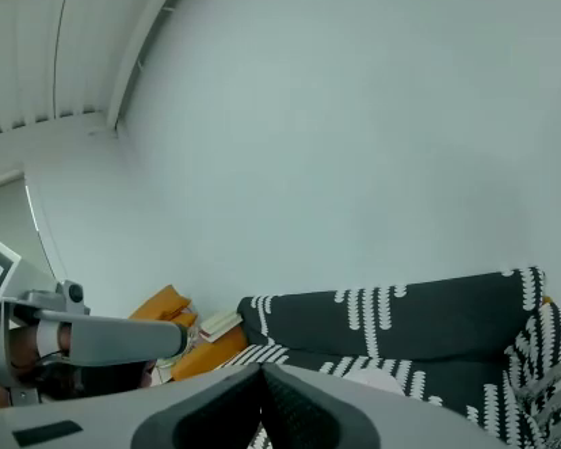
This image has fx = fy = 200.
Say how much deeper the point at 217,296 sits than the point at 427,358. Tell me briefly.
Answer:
Around 87.8 centimeters deeper.
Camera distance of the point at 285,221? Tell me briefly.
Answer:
Approximately 98.3 centimeters.
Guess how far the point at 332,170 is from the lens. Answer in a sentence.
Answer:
Its depth is about 80.5 centimeters.
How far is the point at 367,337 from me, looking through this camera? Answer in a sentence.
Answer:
It's 75.1 centimeters away.
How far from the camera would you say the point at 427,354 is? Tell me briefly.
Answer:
59.1 centimeters, roughly.
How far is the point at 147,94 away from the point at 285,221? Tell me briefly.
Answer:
Just about 162.0 centimeters.
